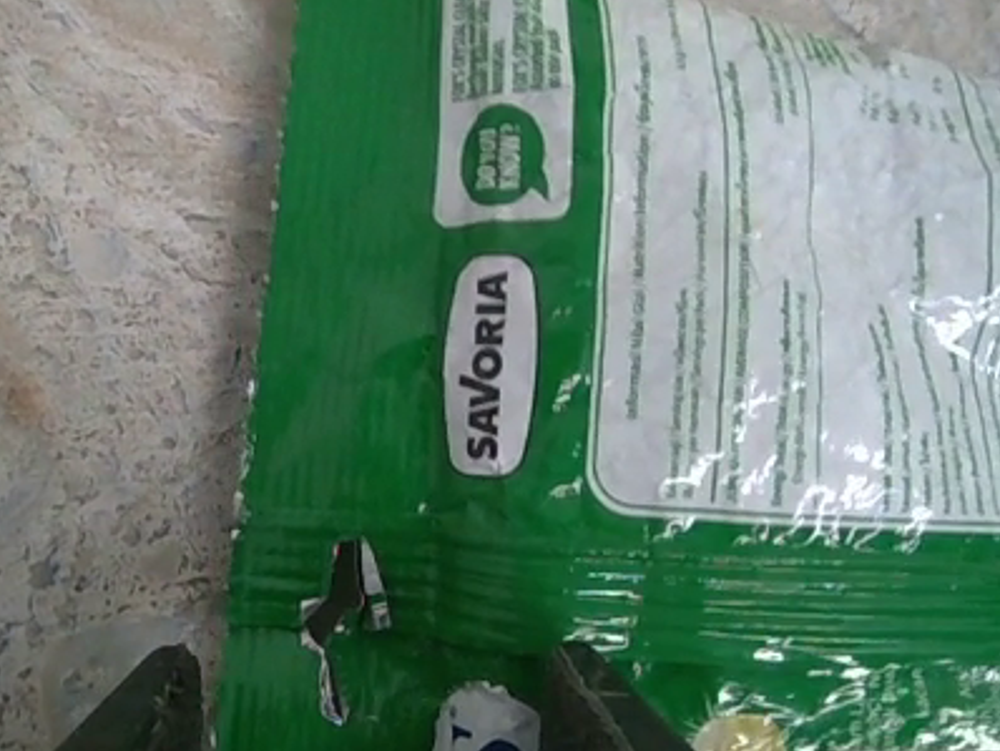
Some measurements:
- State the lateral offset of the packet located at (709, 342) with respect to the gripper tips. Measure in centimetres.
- Estimate: 3.3 centimetres to the right.
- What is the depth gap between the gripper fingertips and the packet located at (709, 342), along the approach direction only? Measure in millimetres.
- The packet located at (709, 342) is 18 millimetres ahead.
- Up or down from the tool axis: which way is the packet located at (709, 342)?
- The gripper should go up.
